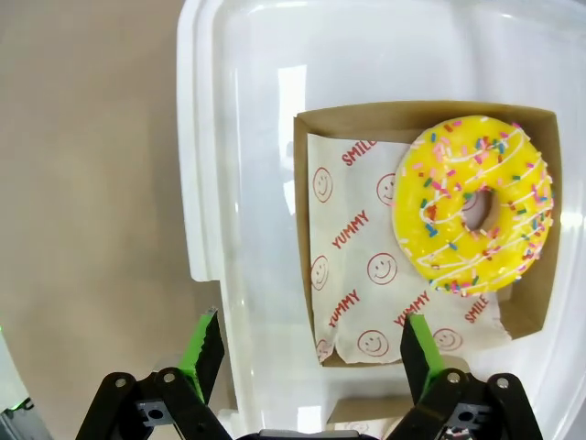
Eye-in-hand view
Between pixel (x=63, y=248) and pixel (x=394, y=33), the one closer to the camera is pixel (x=394, y=33).
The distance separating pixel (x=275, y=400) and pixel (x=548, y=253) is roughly 0.20m.
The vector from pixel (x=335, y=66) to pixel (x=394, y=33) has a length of 0.04m.
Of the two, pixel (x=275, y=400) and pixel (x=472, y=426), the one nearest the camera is pixel (x=472, y=426).
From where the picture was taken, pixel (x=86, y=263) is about 0.21m away.
